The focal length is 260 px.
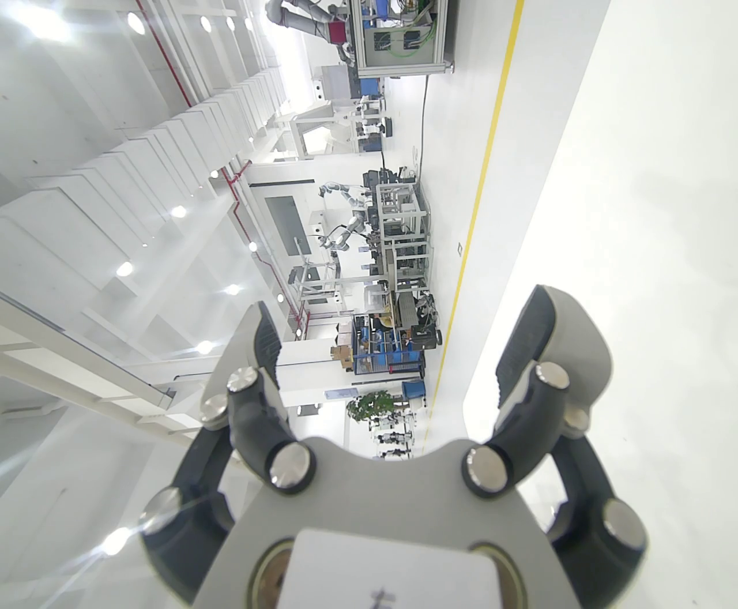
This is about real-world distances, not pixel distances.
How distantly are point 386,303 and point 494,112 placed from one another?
3424 millimetres

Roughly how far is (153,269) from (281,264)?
2875 mm

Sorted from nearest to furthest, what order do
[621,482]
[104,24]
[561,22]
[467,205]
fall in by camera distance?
[621,482]
[561,22]
[467,205]
[104,24]

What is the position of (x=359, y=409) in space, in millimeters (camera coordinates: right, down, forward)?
(-715, 2799, 5751)

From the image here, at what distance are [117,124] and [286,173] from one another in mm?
2694

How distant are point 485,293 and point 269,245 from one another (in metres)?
5.702

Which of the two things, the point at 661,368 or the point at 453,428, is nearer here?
the point at 661,368

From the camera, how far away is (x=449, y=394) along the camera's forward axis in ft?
12.337

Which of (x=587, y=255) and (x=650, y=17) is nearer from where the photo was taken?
(x=650, y=17)

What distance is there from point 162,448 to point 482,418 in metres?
6.599

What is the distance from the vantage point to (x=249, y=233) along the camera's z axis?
597.8 centimetres

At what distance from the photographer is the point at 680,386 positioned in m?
0.199

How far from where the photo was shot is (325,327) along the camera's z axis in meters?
6.721

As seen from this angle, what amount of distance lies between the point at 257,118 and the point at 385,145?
251.9 centimetres

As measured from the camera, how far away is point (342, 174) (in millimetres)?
5581

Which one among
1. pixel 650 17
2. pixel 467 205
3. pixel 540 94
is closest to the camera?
pixel 650 17

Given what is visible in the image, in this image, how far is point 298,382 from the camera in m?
5.694

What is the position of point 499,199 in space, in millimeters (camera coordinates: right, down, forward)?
(802, -628, 1892)

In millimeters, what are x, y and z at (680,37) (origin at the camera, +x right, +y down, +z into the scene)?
(202, -173, 176)

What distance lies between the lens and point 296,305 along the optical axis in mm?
6917

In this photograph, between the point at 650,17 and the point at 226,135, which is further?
the point at 226,135

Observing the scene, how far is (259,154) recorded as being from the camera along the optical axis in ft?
18.706

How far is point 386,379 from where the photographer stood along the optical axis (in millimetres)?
5784
